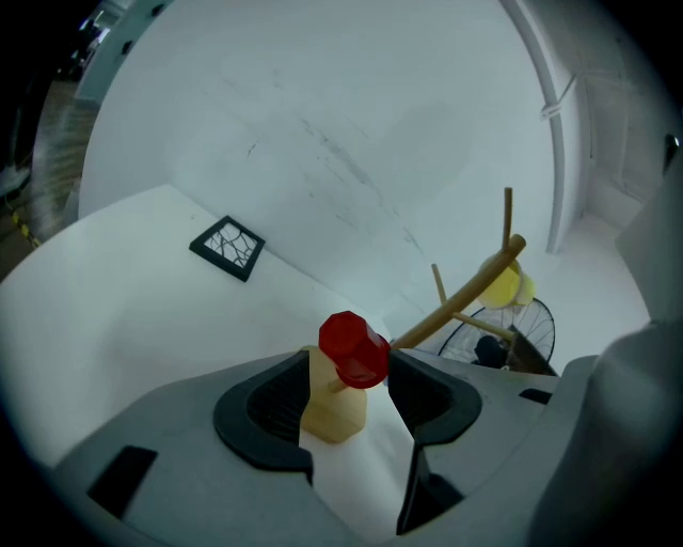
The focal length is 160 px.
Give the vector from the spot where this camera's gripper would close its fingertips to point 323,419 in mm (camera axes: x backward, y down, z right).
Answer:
(-63, 144, -36)

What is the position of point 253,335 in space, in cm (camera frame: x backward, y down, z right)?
(-20.7, 9.1, -13.2)

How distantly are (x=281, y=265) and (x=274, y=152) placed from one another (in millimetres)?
261

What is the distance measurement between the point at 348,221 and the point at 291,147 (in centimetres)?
21.5

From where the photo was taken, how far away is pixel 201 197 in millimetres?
276

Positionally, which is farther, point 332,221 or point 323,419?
point 332,221

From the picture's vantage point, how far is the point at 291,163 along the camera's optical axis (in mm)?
299

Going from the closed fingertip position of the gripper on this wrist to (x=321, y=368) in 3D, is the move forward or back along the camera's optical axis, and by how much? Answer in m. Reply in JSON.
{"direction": "forward", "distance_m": 0.131}

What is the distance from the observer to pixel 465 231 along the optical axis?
19.79 inches

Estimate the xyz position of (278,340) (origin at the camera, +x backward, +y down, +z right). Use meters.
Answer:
(-0.234, 0.106, -0.106)

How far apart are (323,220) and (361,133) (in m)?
0.221

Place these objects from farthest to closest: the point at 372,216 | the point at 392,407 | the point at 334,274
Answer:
the point at 334,274
the point at 372,216
the point at 392,407

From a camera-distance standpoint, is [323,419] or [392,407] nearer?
[323,419]

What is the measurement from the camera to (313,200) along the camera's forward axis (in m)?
0.352

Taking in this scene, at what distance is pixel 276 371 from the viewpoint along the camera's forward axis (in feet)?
0.202

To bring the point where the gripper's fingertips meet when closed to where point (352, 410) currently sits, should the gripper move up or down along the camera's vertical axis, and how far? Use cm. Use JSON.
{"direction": "down", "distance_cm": 16.9}

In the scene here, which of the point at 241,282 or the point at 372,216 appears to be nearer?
the point at 241,282

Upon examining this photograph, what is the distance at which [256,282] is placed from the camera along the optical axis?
0.938ft

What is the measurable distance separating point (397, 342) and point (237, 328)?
8.47 inches

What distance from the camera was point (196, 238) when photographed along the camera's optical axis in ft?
0.705

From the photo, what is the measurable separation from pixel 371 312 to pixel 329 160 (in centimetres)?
52.3

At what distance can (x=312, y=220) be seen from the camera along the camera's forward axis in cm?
37.9

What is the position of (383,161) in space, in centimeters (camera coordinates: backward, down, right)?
(-33.4, -26.5, 9.2)

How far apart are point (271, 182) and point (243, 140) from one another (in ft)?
0.359

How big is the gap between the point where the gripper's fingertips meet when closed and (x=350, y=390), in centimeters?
20.3

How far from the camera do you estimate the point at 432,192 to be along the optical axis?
399 millimetres

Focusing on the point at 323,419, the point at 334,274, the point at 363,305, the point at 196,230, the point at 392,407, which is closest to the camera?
the point at 323,419
